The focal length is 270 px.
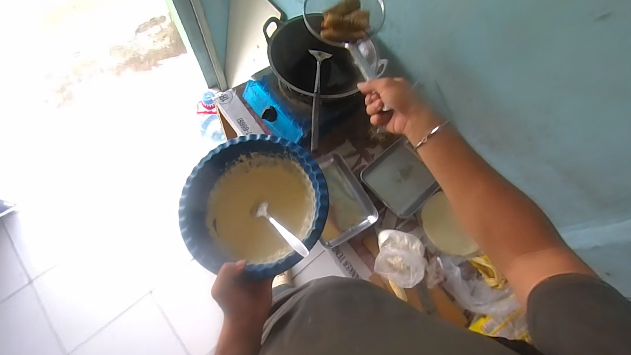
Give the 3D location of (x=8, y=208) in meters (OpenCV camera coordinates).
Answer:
(-1.656, 0.169, 1.466)

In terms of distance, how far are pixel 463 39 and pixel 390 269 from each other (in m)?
0.63

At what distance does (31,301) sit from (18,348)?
0.22 meters

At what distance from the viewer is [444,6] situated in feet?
2.22

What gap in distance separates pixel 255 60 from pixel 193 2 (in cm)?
37.7

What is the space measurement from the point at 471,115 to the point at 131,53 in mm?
2278

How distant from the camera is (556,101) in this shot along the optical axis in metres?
0.62

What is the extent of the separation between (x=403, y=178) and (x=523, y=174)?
324 millimetres

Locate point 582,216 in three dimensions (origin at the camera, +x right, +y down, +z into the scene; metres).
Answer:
(0.681, 0.099, 0.694)

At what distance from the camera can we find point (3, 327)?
1.36m

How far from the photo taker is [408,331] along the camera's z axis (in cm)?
26.6

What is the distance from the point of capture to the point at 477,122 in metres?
0.79

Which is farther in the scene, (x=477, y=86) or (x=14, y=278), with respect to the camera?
(x=14, y=278)

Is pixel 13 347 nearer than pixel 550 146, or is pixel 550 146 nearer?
pixel 550 146

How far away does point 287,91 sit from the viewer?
87.8 cm

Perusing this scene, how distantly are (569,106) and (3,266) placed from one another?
241.2 cm

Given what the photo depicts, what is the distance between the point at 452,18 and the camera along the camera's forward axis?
678 mm

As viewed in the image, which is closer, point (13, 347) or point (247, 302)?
point (247, 302)

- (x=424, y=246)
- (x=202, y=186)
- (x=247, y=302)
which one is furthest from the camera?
(x=424, y=246)

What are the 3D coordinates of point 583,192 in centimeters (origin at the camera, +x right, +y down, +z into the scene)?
(66.0, 3.6, 67.0)

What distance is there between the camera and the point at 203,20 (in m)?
1.34

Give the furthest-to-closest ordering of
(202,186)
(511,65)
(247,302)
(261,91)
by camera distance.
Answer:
(261,91)
(511,65)
(202,186)
(247,302)

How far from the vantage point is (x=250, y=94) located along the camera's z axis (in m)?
0.93
